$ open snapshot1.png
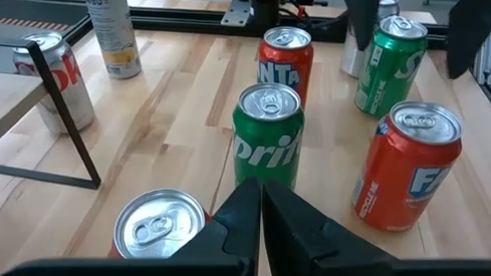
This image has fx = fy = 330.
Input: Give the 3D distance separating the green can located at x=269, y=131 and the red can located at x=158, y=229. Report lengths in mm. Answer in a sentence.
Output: Taking depth into account, the green can located at x=269, y=131 and the red can located at x=158, y=229 are 124 millimetres apart.
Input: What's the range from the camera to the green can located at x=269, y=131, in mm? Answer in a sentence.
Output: The photo places the green can located at x=269, y=131 at a depth of 274 millimetres.
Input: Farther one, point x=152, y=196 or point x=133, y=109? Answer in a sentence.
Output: Of the pair point x=152, y=196 and point x=133, y=109, the one farther out is point x=133, y=109.
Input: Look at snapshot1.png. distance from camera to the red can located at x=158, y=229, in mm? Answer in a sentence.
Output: The distance between the lens and the red can located at x=158, y=229 is 192 millimetres.
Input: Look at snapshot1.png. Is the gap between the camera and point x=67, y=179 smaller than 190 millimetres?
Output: No.
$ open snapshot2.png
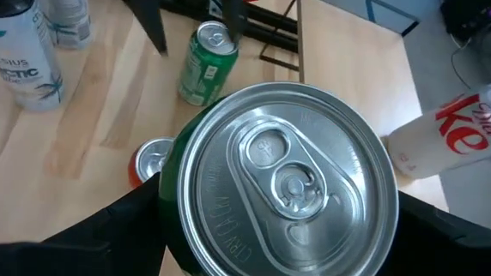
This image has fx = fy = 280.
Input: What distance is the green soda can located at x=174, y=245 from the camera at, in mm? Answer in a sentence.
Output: The distance between the lens and the green soda can located at x=174, y=245 is 62 millimetres.
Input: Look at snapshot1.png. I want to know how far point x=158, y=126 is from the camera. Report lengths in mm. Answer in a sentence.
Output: The photo places point x=158, y=126 at a depth of 444 millimetres.
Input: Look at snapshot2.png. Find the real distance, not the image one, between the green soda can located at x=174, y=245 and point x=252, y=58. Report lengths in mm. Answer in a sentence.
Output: The segment joining the green soda can located at x=174, y=245 and point x=252, y=58 has a length of 498 millimetres.
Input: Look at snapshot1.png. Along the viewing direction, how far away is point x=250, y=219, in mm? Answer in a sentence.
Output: Point x=250, y=219 sits 74 millimetres from the camera.
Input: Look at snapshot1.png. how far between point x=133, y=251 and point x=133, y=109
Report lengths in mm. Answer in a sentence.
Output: Measured in 3D, the distance from point x=133, y=251 to point x=133, y=109 is 326 millimetres.
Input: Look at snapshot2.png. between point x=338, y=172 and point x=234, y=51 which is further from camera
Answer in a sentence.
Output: As for point x=338, y=172 and point x=234, y=51, the farther away is point x=234, y=51.
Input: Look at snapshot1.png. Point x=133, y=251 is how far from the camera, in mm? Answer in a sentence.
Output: Point x=133, y=251 is at a depth of 180 millimetres.
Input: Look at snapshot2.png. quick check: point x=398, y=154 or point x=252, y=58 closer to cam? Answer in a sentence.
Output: Of point x=252, y=58 and point x=398, y=154, the one nearer the lens is point x=398, y=154.
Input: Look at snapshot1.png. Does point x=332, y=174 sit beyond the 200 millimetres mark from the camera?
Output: Yes.
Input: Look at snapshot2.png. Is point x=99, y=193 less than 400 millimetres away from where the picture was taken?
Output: Yes.
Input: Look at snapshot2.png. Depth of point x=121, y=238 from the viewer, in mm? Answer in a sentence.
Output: The range from the camera to point x=121, y=238 is 63 millimetres.
